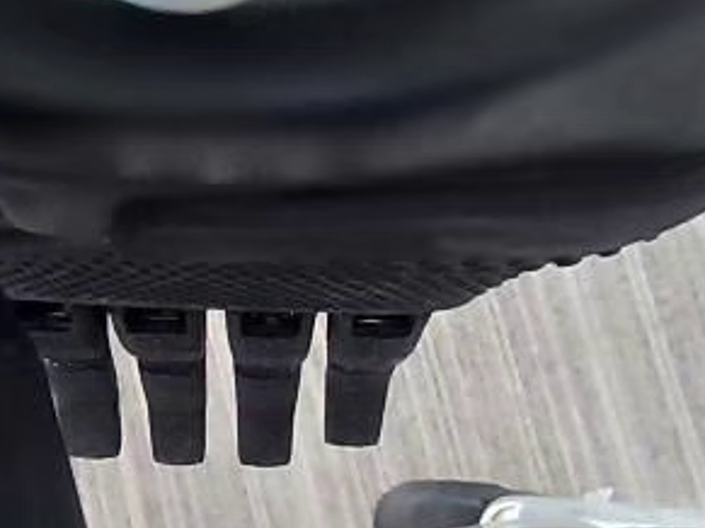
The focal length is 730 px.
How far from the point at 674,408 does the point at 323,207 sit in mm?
633

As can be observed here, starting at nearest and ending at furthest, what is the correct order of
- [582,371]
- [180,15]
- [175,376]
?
1. [180,15]
2. [175,376]
3. [582,371]

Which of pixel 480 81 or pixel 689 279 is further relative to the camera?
pixel 689 279

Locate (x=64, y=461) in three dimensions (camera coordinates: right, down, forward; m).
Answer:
(-0.028, 0.019, 0.066)

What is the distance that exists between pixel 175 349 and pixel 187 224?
0.230 ft

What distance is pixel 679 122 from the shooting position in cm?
6.3

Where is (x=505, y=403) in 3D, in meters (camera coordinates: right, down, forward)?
(0.130, 0.121, 0.634)

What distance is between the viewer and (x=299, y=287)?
8.8 cm

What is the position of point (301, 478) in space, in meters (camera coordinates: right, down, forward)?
(-0.045, 0.191, 0.631)

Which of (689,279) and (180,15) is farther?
(689,279)

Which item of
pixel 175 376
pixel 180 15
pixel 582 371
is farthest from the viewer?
pixel 582 371

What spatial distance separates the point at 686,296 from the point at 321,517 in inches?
13.99

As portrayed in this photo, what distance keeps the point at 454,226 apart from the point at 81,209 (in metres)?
0.034

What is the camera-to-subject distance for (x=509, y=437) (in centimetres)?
62.7

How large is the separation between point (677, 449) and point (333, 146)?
64.3 centimetres

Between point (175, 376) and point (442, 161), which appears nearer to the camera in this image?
point (442, 161)

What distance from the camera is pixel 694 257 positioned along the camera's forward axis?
0.649 m

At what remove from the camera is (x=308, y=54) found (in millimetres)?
50

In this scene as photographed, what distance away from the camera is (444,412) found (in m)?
0.636

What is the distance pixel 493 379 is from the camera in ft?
2.094

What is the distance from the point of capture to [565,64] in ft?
0.180

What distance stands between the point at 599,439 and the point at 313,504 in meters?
0.247

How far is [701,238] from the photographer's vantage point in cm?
65.2
